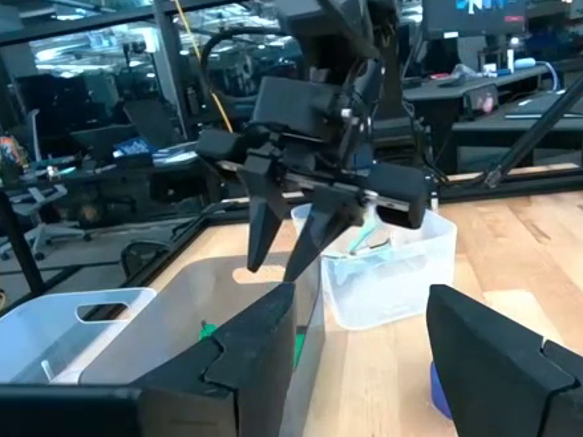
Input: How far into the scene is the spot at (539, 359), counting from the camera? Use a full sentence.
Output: In camera coordinates, the spot at (539, 359) has a depth of 6.4 centimeters.
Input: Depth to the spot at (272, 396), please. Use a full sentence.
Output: From the viewpoint of this photo, the spot at (272, 396) is 8.0 centimeters away.
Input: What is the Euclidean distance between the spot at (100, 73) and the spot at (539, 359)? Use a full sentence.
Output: Going straight from the spot at (100, 73) to the spot at (539, 359) covers 421.8 centimeters.
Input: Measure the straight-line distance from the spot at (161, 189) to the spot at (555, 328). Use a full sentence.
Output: The distance of the spot at (161, 189) from the spot at (555, 328) is about 249.6 centimeters.
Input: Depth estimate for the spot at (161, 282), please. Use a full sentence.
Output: From where the picture was taken, the spot at (161, 282) is about 62.4 centimeters away.
